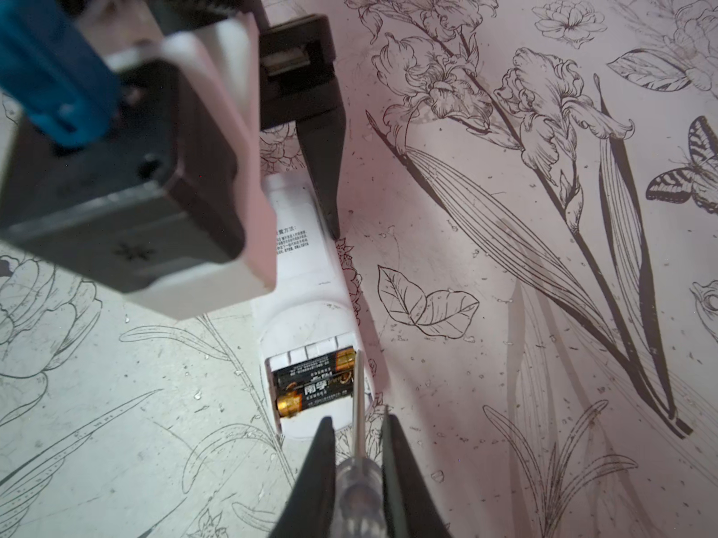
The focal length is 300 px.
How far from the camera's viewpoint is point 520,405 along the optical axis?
0.573 ft

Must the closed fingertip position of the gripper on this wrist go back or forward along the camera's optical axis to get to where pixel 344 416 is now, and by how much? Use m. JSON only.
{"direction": "forward", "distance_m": 0.067}

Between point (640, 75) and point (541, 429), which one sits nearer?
point (541, 429)

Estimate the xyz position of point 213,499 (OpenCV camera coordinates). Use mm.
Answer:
(-74, 110, 157)

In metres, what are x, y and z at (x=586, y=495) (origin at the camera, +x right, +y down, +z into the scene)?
(0.120, 0.112, 0.163)

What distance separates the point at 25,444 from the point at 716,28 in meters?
0.588

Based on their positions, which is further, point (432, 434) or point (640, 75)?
point (640, 75)

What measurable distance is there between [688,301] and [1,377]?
1.356 ft

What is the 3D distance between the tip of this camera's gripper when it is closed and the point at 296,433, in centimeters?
7.8

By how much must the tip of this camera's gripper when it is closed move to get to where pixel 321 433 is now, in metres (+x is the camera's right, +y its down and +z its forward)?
(-0.008, -0.008, -0.015)

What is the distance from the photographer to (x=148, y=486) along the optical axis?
0.516 ft

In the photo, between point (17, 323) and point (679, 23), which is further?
point (679, 23)

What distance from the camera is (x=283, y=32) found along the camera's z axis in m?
0.103

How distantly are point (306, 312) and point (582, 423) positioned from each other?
165mm

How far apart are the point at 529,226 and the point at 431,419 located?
136 mm

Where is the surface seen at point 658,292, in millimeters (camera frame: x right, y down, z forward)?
(192, 14, 197)

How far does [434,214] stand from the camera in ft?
0.682

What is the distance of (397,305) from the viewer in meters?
0.189

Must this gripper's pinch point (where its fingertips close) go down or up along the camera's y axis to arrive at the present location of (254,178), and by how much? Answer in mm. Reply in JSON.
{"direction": "up", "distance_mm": 71}

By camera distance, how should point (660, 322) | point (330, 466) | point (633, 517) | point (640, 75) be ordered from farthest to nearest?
point (640, 75)
point (660, 322)
point (633, 517)
point (330, 466)

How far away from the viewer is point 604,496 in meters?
0.163

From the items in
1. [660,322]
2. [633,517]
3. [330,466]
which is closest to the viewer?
[330,466]

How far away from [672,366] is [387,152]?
21.8 centimetres

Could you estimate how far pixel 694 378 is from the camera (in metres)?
0.183

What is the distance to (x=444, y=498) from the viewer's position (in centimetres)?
16.0

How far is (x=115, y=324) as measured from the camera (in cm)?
18.0

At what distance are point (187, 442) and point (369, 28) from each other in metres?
0.314
